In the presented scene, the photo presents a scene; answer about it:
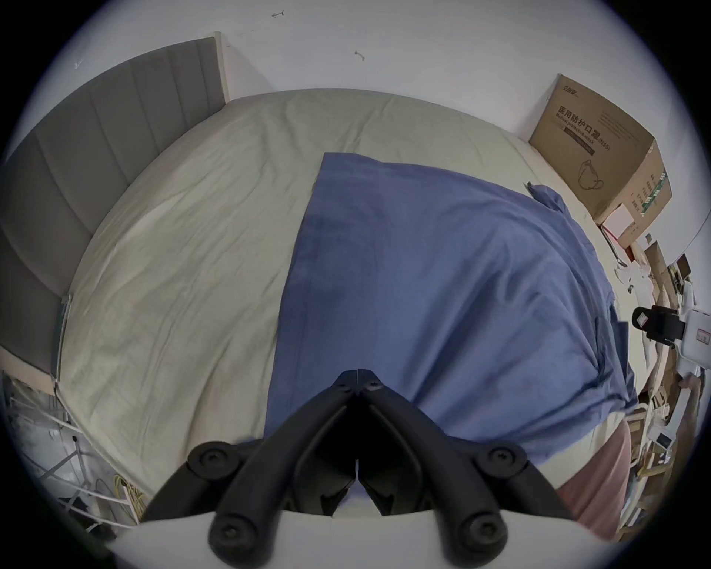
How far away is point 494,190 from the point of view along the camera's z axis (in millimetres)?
285

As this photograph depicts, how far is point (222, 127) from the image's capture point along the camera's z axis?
1.232 ft

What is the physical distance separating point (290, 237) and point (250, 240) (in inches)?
1.77

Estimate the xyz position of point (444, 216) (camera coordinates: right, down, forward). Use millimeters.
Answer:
(115, -90, 249)

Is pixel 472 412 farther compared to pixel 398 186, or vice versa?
pixel 398 186

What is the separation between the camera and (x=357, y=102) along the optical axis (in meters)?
0.484

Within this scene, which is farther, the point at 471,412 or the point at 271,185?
the point at 271,185

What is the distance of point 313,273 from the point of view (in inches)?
7.54

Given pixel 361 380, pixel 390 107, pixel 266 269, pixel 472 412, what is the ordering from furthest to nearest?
1. pixel 390 107
2. pixel 266 269
3. pixel 472 412
4. pixel 361 380

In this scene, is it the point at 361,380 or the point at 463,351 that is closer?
the point at 361,380

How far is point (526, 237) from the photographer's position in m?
0.253

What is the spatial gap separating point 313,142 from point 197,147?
0.294 m

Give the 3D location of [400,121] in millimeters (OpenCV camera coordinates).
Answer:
(113, -411, 417)

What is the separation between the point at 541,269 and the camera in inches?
9.00

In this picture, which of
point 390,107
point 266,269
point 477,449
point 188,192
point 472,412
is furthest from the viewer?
point 390,107

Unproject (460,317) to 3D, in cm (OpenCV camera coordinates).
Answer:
(10.0, 3.1, 18.3)

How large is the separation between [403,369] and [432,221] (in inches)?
6.98

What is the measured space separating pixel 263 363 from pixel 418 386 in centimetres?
12.4

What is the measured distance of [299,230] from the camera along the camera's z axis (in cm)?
21.5

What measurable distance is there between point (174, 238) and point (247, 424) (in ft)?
0.770

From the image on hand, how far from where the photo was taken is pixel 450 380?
15.5cm

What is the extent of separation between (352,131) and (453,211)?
0.896ft

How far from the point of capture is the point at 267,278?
7.28 inches
